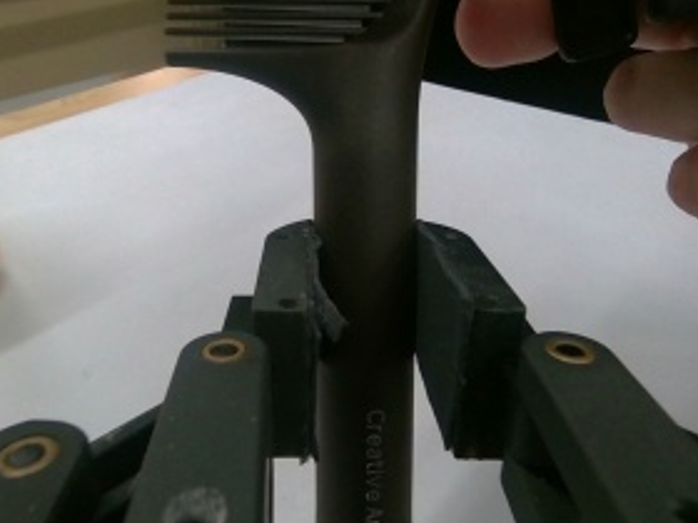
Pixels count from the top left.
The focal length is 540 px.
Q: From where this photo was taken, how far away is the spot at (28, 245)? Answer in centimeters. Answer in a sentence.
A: Relative to the camera, the spot at (28, 245) sits at a depth of 27.4 cm.
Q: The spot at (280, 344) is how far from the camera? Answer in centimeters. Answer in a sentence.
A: The range from the camera to the spot at (280, 344) is 7.5 cm.
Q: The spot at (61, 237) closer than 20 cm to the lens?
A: no
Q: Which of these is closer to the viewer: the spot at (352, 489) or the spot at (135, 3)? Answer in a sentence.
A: Out of the spot at (352, 489) and the spot at (135, 3), closest to the camera is the spot at (352, 489).
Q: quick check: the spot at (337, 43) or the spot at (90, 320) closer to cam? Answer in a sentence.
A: Weighing the spot at (337, 43) against the spot at (90, 320) for camera distance, the nearer is the spot at (337, 43).
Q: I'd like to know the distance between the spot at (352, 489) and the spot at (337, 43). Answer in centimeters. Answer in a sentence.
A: The straight-line distance between the spot at (352, 489) and the spot at (337, 43) is 7.4 cm.
